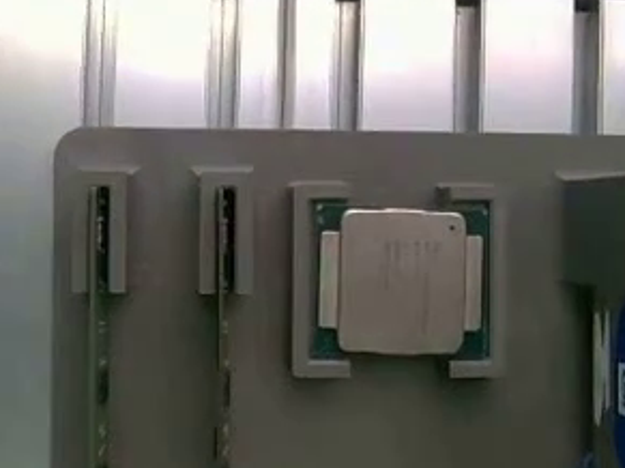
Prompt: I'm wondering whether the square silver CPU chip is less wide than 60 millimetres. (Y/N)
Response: Y

